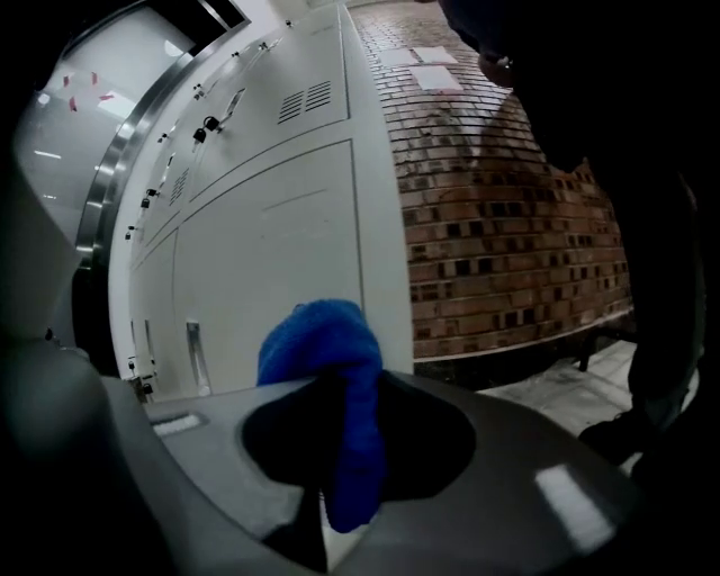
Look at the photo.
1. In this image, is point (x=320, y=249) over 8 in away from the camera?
No
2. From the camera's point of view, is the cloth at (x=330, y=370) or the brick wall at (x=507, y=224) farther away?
It would be the brick wall.
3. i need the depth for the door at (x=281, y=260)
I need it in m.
Its depth is about 0.132 m.
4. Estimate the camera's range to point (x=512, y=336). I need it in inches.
Roughly 17.4 in.
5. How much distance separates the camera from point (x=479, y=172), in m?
About 0.471 m from the camera.
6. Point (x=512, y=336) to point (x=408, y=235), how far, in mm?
It comes to 488 mm.
